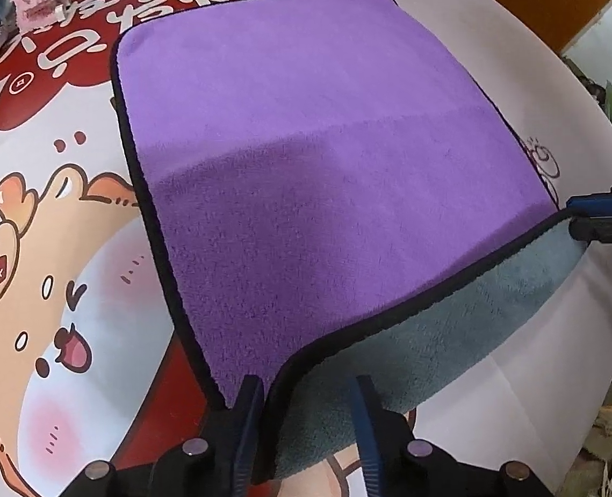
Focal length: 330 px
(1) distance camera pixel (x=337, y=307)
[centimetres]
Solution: 15.2
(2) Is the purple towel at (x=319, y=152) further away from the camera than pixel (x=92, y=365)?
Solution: Yes
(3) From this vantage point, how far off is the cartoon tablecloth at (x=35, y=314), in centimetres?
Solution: 12.4
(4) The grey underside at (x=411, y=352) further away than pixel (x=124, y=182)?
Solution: No
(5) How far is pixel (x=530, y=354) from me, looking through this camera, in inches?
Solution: 6.7
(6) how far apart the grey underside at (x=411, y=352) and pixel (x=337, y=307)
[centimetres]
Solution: 4.0
